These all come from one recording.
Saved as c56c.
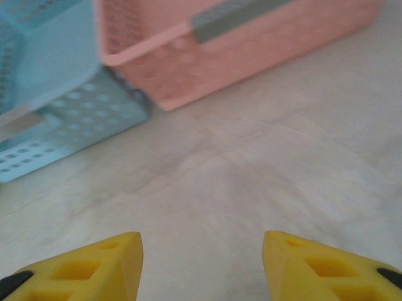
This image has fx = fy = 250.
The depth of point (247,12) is 14 centimeters.
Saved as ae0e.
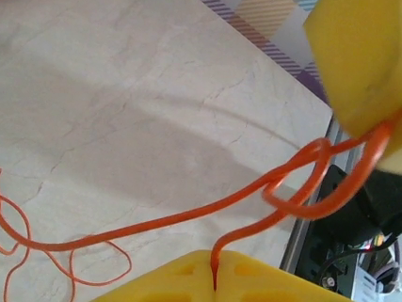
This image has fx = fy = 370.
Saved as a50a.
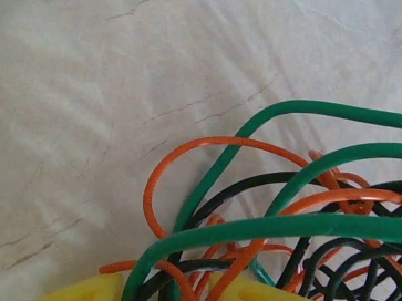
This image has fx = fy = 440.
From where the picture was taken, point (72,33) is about 9 centimeters away.
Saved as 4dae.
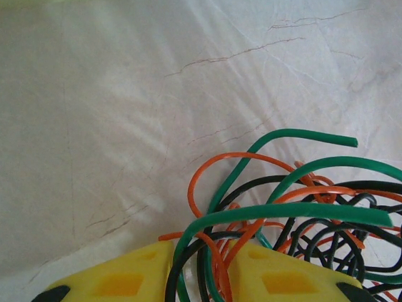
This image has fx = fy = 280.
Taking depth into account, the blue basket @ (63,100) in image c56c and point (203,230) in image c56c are 14 centimeters apart.
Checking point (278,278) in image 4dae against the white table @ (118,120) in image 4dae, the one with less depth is point (278,278) in image 4dae.
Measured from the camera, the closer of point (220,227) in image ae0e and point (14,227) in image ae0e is point (14,227) in image ae0e.
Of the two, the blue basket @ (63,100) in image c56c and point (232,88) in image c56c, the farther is point (232,88) in image c56c.
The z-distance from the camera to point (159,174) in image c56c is 22 centimeters.
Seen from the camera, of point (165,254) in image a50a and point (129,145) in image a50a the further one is point (129,145) in image a50a.
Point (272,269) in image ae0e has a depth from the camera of 8 centimeters.
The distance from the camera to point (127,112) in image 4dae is 9 centimeters.
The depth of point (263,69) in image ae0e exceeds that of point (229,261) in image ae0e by 52 centimeters.
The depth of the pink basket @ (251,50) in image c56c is 18 centimeters.
